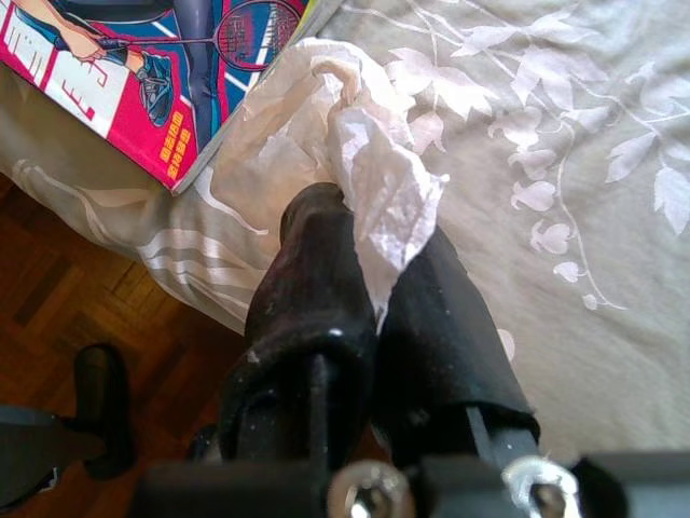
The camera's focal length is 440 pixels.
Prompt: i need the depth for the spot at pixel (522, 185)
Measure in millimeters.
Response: Maybe 280 mm.

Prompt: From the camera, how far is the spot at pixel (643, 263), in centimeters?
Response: It's roughly 28.2 cm from the lens.

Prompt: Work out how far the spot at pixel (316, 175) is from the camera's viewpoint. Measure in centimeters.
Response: The depth is 10.3 cm.

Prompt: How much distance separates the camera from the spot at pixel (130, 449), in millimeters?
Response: The depth is 700 mm.

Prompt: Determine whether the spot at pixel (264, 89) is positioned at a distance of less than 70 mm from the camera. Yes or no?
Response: no

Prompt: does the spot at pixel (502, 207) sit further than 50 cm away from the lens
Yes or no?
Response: no

